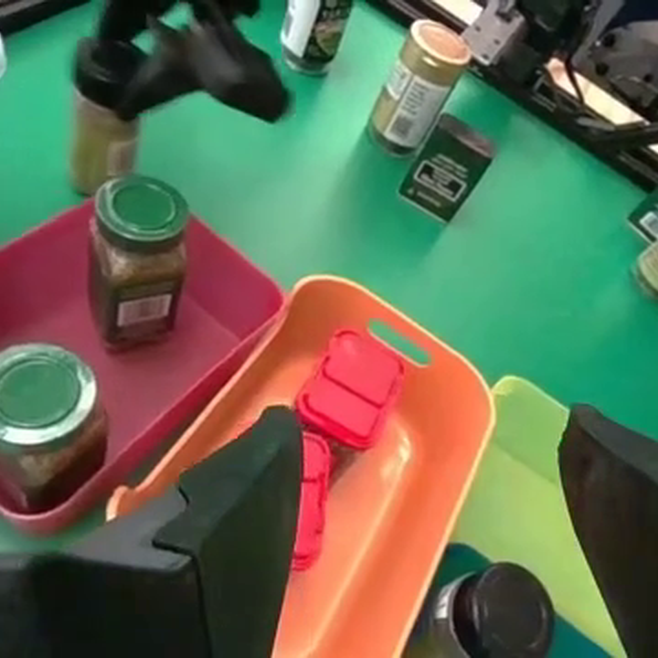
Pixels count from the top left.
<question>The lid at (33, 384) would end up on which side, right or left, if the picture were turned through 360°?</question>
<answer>Left.</answer>
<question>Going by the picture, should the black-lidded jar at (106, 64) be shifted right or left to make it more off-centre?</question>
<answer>Left.</answer>
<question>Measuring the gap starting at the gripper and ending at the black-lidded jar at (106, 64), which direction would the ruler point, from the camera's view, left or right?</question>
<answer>Left.</answer>
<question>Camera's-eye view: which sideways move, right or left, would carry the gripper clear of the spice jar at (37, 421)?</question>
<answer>Right.</answer>
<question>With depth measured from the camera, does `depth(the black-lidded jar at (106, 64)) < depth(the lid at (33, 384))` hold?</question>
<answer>No.</answer>
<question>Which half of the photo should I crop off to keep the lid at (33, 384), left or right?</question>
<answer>Right.</answer>
